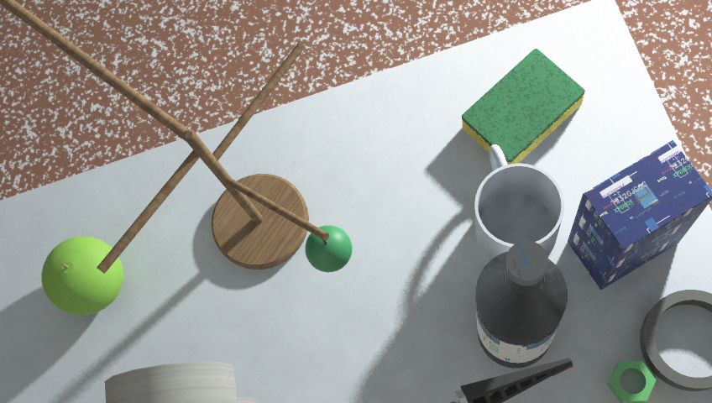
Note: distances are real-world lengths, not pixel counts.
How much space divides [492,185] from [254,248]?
0.263 m

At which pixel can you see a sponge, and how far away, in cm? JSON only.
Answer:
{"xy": [523, 107], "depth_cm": 98.2}

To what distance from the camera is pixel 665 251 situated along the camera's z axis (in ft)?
3.117

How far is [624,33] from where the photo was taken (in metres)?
1.029

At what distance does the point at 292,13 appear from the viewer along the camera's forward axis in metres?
2.128

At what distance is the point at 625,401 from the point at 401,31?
1326mm

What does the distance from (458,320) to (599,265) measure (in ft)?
0.509

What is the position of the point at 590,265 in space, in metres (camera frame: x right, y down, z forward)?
(0.237, 0.065, 0.929)

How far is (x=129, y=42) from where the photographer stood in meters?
2.162

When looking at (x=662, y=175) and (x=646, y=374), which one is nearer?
(x=662, y=175)

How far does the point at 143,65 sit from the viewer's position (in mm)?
2138

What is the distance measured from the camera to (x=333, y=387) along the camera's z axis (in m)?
0.953

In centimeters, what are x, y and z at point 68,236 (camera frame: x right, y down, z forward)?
(-32.6, 4.0, 104.5)

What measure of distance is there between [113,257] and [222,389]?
20.5cm

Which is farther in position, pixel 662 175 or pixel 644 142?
pixel 644 142

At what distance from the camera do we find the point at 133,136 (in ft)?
6.844

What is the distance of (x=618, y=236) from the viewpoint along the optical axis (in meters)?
0.796

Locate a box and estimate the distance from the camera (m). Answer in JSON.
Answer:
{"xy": [637, 214], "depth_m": 0.799}

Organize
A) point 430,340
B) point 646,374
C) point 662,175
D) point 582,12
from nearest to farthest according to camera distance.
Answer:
1. point 662,175
2. point 646,374
3. point 430,340
4. point 582,12
